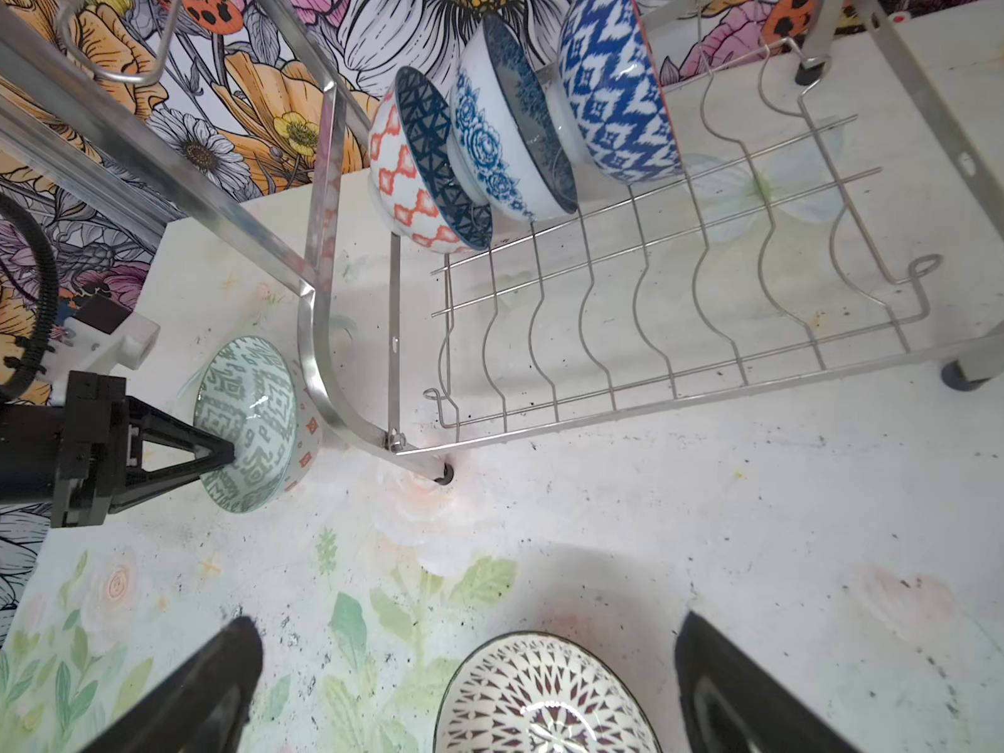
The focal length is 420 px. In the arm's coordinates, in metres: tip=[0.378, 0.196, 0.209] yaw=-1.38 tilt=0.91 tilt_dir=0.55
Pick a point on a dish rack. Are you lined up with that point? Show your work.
Dish rack: at (546, 354)
Where the gripper would land if lowered vertically: (593, 595)
Gap right in the image ≈ -0.017 m
Gap up in the image ≈ 0.160 m
Image right, in the arm's axes = (cos(yaw), sin(yaw)) = (cos(-1.38), sin(-1.38)) = (0.190, -0.982)
Image up, in the arm's axes = (-sin(yaw), cos(yaw)) = (0.982, 0.190)
Move = gap right * image right + gap up * image up = -0.017 * (0.190, -0.982) + 0.160 * (0.982, 0.190) = (0.154, 0.047) m
Goal = tip + move = (0.378, 0.196) + (0.154, 0.047) = (0.532, 0.243) m
Distance to move = sqrt(0.154^2 + 0.047^2) = 0.161 m
Lined up (within 0.02 m)? 0.161 >= 0.02, so no
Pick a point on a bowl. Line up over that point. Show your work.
Bowl: at (429, 210)
Where the gripper would land if lowered vertically: (593, 595)
Gap right in the image ≈ -0.057 m
Gap up in the image ≈ 0.207 m
Image right, in the arm's axes = (cos(yaw), sin(yaw)) = (cos(-1.38), sin(-1.38)) = (0.190, -0.982)
Image up, in the arm's axes = (-sin(yaw), cos(yaw)) = (0.982, 0.190)
Move = gap right * image right + gap up * image up = -0.057 * (0.190, -0.982) + 0.207 * (0.982, 0.190) = (0.192, 0.095) m
Goal = tip + move = (0.378, 0.196) + (0.192, 0.095) = (0.570, 0.291) m
Distance to move = sqrt(0.192^2 + 0.095^2) = 0.214 m
Lined up before the move (within 0.02 m)? 0.214 >= 0.02, so no
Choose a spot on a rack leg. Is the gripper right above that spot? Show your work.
Rack leg: at (818, 45)
Where the gripper would land if lowered vertically: (593, 595)
Gap right in the image ≈ 0.192 m
Gap up in the image ≈ 0.329 m
Image right, in the arm's axes = (cos(yaw), sin(yaw)) = (cos(-1.38), sin(-1.38)) = (0.190, -0.982)
Image up, in the arm's axes = (-sin(yaw), cos(yaw)) = (0.982, 0.190)
Move = gap right * image right + gap up * image up = 0.192 * (0.190, -0.982) + 0.329 * (0.982, 0.190) = (0.360, -0.126) m
Goal = tip + move = (0.378, 0.196) + (0.360, -0.126) = (0.738, 0.070) m
Distance to move = sqrt(0.360^2 + (-0.126)^2) = 0.381 m
Lined up (within 0.02 m)? 0.381 >= 0.02, so no
